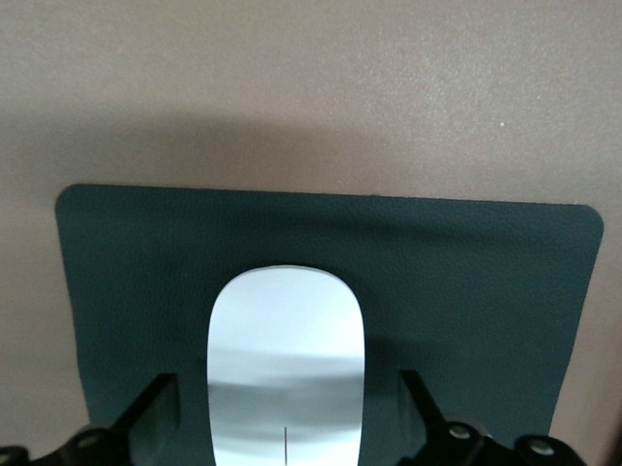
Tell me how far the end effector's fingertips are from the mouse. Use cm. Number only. 2.2
